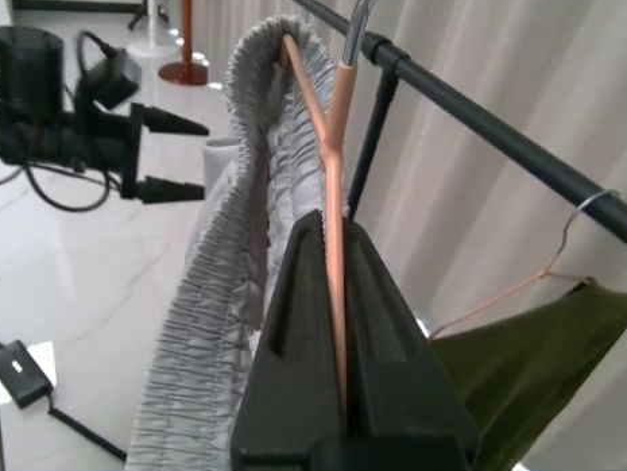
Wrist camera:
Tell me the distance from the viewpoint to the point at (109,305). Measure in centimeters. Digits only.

153

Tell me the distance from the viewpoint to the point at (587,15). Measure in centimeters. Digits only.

99

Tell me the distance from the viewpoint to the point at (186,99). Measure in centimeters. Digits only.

293

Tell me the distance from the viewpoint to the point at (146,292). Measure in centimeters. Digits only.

161

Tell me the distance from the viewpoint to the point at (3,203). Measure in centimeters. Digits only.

181

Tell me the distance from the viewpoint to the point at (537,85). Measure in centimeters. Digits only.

113

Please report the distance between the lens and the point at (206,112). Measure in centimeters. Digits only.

279

